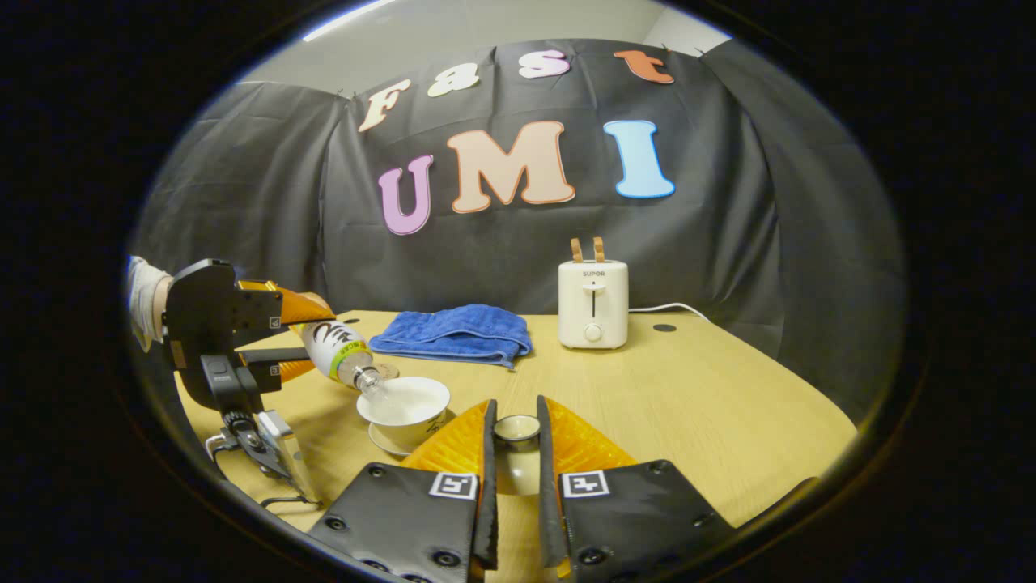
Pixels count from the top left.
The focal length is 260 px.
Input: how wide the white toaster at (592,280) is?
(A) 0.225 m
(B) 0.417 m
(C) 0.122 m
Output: (C) 0.122 m
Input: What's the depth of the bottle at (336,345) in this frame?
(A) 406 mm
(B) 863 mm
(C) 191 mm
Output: (C) 191 mm
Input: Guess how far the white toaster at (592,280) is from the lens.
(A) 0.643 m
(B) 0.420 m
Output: (B) 0.420 m
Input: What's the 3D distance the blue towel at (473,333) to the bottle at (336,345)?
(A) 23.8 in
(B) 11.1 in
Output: (B) 11.1 in
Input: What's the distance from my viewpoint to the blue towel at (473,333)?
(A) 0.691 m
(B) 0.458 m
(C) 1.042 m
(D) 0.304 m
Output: (B) 0.458 m
